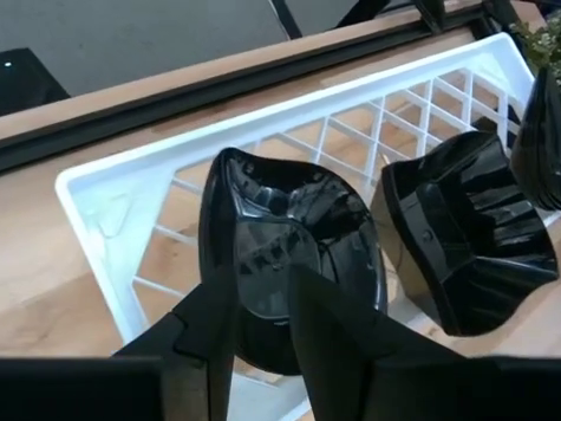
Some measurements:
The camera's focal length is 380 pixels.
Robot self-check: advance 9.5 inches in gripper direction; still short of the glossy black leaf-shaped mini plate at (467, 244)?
No.
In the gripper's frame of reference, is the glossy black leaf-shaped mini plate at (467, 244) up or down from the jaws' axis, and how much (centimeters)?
You'd move 3.3 centimeters down.
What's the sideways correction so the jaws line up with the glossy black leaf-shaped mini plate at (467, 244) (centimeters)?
Close to 12.5 centimeters to the right.
